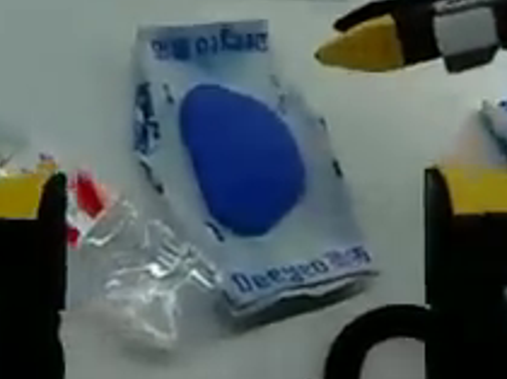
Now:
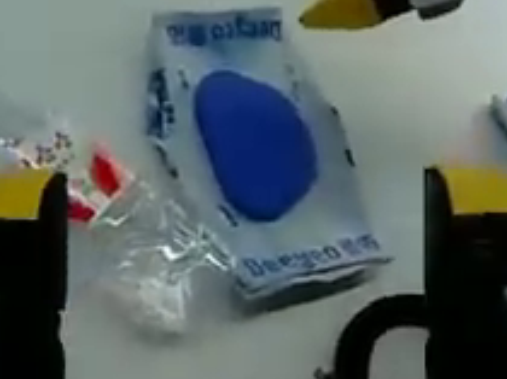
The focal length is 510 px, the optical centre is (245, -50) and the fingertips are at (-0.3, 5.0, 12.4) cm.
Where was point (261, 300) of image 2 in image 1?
[250, 316]
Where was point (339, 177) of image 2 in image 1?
[327, 189]
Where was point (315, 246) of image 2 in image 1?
[303, 260]
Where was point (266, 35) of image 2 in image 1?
[252, 47]
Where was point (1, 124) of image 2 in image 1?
out of view
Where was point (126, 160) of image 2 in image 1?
[110, 179]
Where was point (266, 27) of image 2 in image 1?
[252, 40]
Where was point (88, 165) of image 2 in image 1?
[72, 186]
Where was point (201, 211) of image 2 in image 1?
[188, 227]
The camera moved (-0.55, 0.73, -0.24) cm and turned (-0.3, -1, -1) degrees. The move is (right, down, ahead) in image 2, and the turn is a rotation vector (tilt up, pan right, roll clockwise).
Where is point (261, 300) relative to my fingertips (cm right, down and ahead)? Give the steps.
Same point in image 1: (250, 316)
Lens distortion: too large to triangulate
Depth ≈ 22.5 cm
Right of the camera ≈ 0.9 cm
Down from the camera ≈ 18.6 cm
Offset = (right, down, depth) - fingertips = (0.9, 18.6, 22.5) - (-0.3, 5.0, 12.4) = (1.2, 13.6, 10.1) cm
Between the fingers? no
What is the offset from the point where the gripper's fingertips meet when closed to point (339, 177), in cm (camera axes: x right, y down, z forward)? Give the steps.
Same point in image 1: (327, 189)
Lens distortion: too large to triangulate
Depth ≈ 30.2 cm
Right of the camera ≈ 6.0 cm
Down from the camera ≈ 14.6 cm
Offset = (right, down, depth) - fingertips = (6.0, 14.6, 30.2) - (-0.3, 5.0, 12.4) = (6.3, 9.6, 17.8) cm
Between the fingers? no
